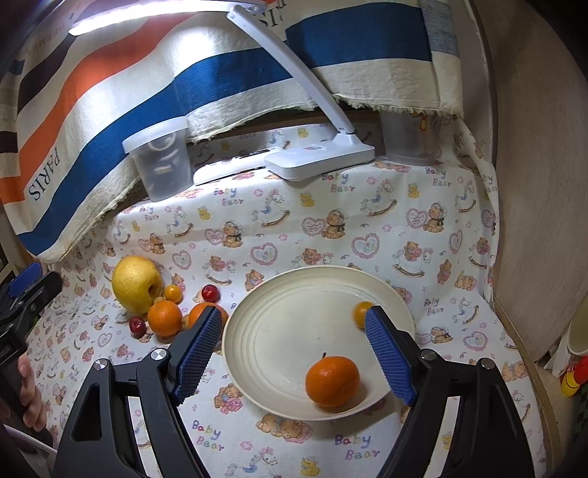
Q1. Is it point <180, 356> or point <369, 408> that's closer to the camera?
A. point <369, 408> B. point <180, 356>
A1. B

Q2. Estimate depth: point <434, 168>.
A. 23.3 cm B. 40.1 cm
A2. A

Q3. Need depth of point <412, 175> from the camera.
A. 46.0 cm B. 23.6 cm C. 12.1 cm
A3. B

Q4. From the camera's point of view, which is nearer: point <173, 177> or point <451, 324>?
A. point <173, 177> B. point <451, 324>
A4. B

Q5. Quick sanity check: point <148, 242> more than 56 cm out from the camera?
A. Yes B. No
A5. B

